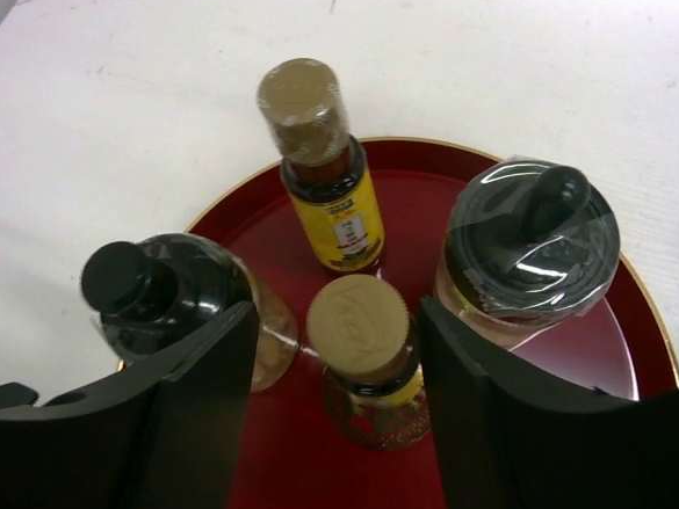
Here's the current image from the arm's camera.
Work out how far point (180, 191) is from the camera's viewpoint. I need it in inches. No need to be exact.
13in
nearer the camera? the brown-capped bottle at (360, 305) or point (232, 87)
the brown-capped bottle at (360, 305)
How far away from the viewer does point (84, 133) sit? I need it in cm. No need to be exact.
36cm
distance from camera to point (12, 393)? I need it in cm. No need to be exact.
20cm
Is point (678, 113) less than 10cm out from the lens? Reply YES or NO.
NO
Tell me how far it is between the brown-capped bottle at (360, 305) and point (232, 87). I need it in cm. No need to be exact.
28cm
